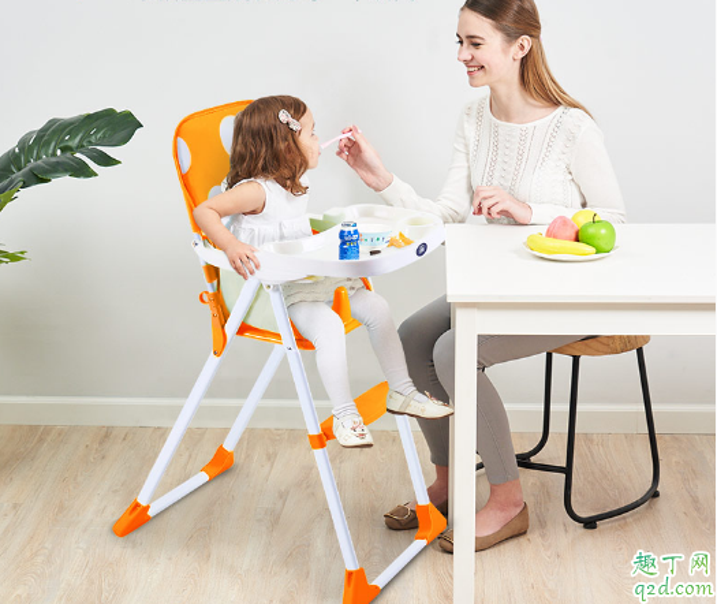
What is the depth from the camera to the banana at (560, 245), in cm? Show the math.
Edge pixels: (527, 238), (595, 253)
Physical span across the view ~ 13.8 cm
Span in the image = sqrt((595 - 527)**2 + (253 - 238)**2) = 70 px
Focal length ~ 880 px
Depth = focal length * physical span / span in the image = 880 * 13.8 / 70 = 173.5 cm
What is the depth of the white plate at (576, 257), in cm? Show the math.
Edge pixels: (522, 245), (618, 249)
Physical span across the view ~ 18.7 cm
Span in the image = sqrt((618 - 522)**2 + (249 - 245)**2) = 96 px
Depth = focal length * physical span / span in the image = 880 * 18.7 / 96 = 171.4 cm
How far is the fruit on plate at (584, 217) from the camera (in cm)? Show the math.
Edge pixels: (573, 221), (596, 212)
Physical span across the view ~ 5.3 cm
Span in the image = sqrt((596 - 573)**2 + (221 - 212)**2) = 25 px
Depth = focal length * physical span / span in the image = 880 * 5.3 / 25 = 186.6 cm
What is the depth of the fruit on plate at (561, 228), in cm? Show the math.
Edge pixels: (546, 230), (578, 230)
Physical span across the view ~ 6.8 cm
Span in the image = 578 - 546 = 32 px
Depth = focal length * physical span / span in the image = 880 * 6.8 / 32 = 187.0 cm
